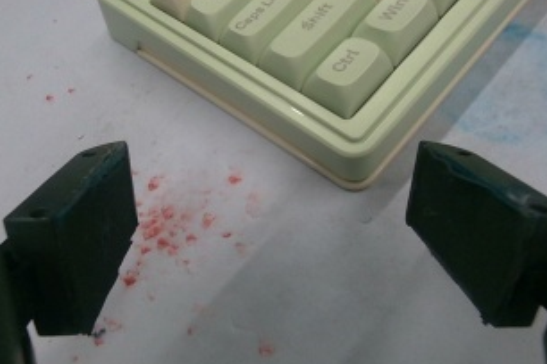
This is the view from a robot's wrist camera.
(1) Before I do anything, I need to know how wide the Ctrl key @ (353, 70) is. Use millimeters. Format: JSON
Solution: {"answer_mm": 22}
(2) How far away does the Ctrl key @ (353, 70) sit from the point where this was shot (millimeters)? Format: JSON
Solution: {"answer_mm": 111}
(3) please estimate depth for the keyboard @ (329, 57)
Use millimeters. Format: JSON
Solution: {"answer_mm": 115}
